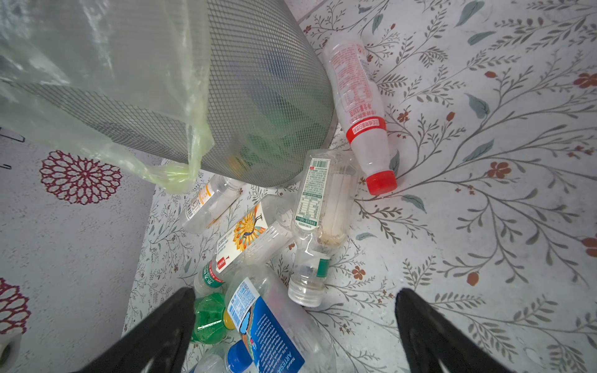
Determine whether the green bottle at pixel x=214, y=323 must be displaced right or left in the image frame to align with the gripper.
(a) right (b) left
(a)

If the robot picked up the green bottle at pixel x=214, y=323 and carried it over to the sunflower-labelled bottle at pixel x=260, y=235, would it move up or down in the image?
(a) down (b) up
(b)

Right or left — which way should the gripper go to line up with the sunflower-labelled bottle at pixel x=260, y=235?
(a) left (b) right
(a)

